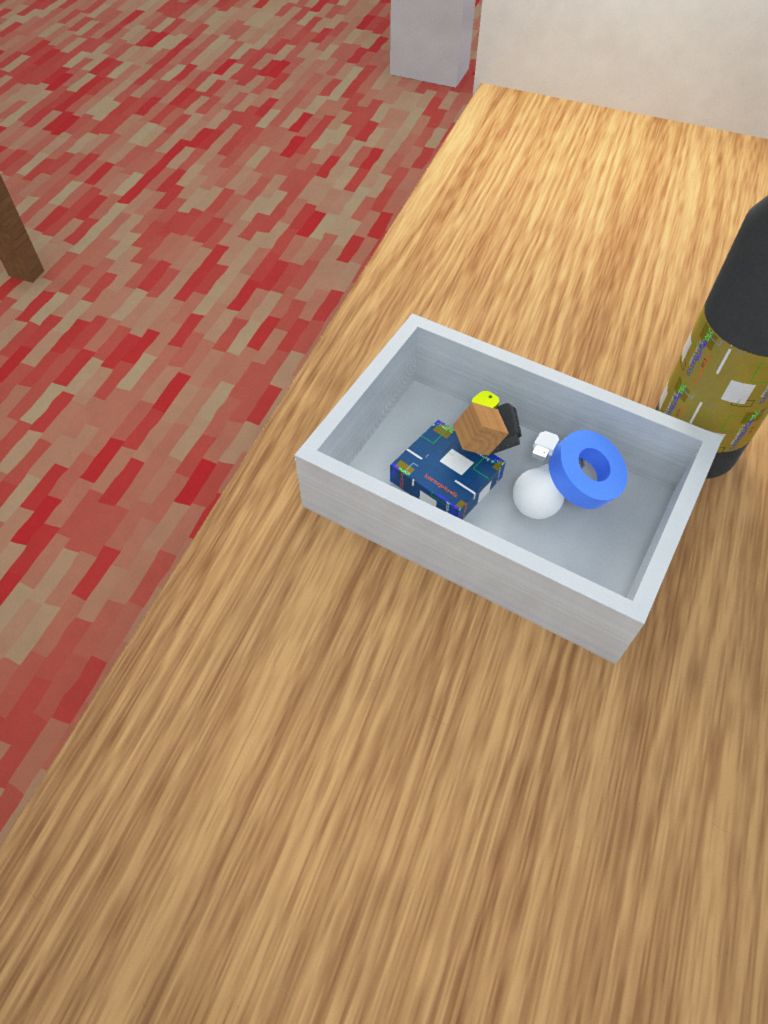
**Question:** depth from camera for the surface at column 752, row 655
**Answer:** 23.0 in

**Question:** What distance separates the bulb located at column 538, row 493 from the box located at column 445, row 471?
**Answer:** 3.3 in

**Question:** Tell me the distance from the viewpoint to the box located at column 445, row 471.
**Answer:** 25.6 in

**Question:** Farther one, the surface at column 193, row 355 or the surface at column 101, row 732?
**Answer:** The surface at column 193, row 355

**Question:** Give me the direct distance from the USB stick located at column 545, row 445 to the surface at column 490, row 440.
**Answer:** 1.8 in

